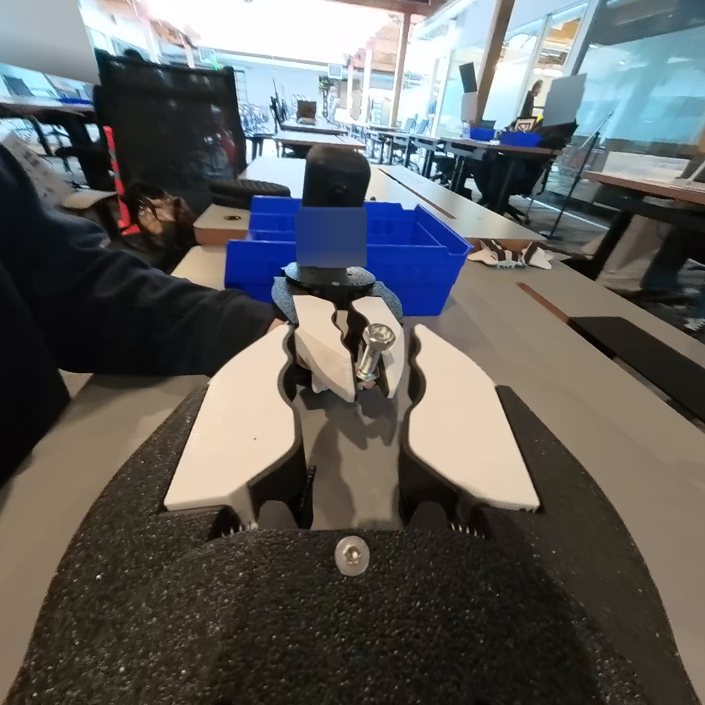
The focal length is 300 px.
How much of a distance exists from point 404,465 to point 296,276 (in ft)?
0.589

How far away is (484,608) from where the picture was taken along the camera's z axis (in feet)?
0.140

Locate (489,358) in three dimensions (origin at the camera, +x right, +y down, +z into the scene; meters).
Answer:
(0.164, 0.007, 0.354)

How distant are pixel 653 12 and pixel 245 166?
5326 mm

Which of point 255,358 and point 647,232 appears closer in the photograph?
point 255,358

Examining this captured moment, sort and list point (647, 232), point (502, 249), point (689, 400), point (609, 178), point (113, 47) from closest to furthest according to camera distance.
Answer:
point (689, 400), point (502, 249), point (609, 178), point (647, 232), point (113, 47)

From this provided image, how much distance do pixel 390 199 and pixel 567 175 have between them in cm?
535.7

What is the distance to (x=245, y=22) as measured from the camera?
16.051ft

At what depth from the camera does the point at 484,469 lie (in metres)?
0.066

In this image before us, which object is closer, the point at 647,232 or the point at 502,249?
the point at 502,249

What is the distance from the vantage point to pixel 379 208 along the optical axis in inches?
19.76

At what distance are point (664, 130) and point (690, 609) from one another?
17.193ft

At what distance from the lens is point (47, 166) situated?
228.7 cm

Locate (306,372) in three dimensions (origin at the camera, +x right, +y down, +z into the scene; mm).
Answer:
(-41, 18, 261)

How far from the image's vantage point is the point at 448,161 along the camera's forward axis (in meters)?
4.008

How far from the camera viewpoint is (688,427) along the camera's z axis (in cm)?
28.9

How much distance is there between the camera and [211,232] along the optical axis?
557 mm

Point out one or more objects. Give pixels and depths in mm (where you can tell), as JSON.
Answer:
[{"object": "bolt", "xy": [373, 353], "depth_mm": 144}, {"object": "black mesh chair", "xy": [167, 126]}]
